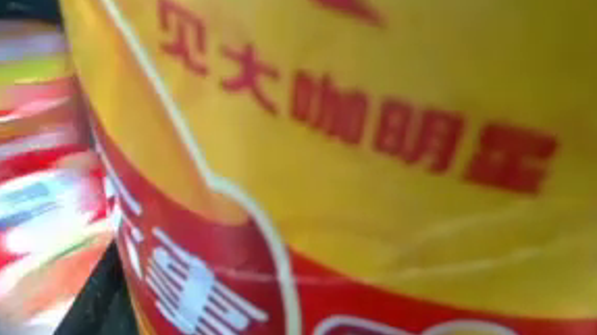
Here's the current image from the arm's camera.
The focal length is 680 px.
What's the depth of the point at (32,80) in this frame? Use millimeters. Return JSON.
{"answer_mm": 380}
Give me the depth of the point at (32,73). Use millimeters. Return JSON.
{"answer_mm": 384}
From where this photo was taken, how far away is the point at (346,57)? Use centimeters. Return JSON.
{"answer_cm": 4.0}
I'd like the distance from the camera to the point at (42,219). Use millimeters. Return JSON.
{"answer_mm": 306}
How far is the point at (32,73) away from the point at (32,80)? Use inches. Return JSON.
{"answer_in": 0.2}
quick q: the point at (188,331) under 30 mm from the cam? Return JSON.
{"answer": false}
